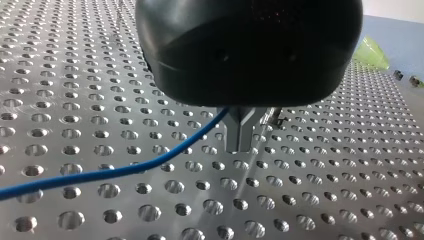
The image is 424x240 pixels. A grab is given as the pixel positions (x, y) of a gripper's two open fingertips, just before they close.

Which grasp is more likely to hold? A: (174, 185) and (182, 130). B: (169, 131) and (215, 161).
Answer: B

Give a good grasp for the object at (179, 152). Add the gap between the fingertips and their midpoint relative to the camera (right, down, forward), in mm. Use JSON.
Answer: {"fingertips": [[115, 181], [218, 133]], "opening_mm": 76, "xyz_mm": [-20, 12, 156]}

